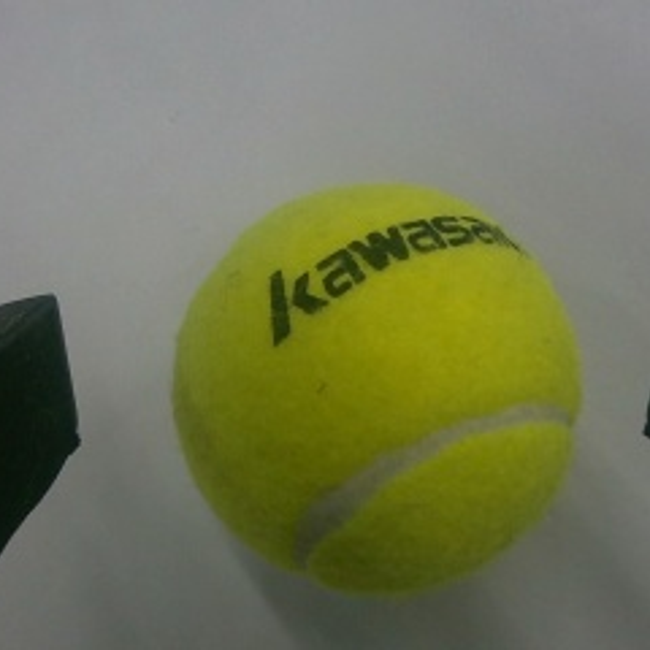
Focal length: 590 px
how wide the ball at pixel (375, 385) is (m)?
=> Approx. 0.061 meters.
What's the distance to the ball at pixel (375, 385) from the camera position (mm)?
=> Approx. 73 millimeters.
